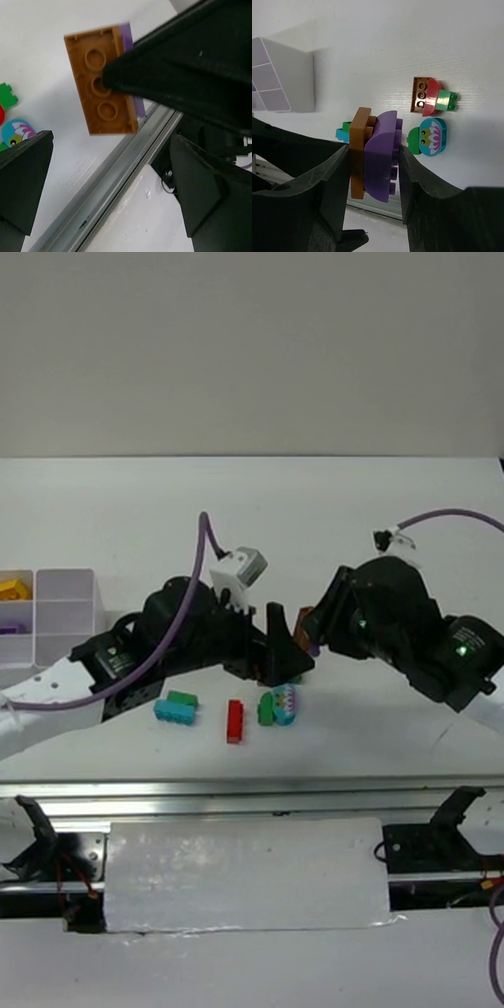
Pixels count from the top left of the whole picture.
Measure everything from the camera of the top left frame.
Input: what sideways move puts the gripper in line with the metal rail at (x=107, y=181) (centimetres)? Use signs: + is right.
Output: -1.5
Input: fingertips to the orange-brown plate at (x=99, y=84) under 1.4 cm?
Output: No.
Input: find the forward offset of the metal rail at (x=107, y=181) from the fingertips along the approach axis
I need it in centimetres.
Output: 8.0
